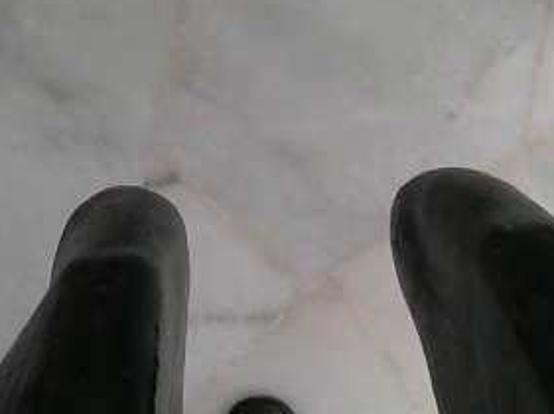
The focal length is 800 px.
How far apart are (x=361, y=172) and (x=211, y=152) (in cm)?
13.0

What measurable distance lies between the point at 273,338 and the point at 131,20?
0.31 m

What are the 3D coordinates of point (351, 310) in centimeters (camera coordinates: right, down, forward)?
(6.1, 8.7, 66.6)

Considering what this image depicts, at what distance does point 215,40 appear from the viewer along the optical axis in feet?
2.32

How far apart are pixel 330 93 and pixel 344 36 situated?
52mm

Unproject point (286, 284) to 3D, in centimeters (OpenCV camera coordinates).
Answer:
(0.7, 6.6, 67.2)

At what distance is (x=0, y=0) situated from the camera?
2.395 feet

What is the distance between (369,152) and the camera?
0.69 m

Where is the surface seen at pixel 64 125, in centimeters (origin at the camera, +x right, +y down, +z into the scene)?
(-19.2, -7.3, 70.5)

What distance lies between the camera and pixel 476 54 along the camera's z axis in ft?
2.28

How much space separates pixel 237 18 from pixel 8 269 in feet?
0.99

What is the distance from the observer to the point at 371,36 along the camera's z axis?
702 millimetres

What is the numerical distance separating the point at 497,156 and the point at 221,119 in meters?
0.23

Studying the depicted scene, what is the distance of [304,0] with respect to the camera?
2.328ft

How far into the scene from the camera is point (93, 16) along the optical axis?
71.9cm

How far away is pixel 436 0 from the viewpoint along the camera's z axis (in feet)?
2.31

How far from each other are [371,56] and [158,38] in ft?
0.62

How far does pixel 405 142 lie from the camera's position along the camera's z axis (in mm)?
686
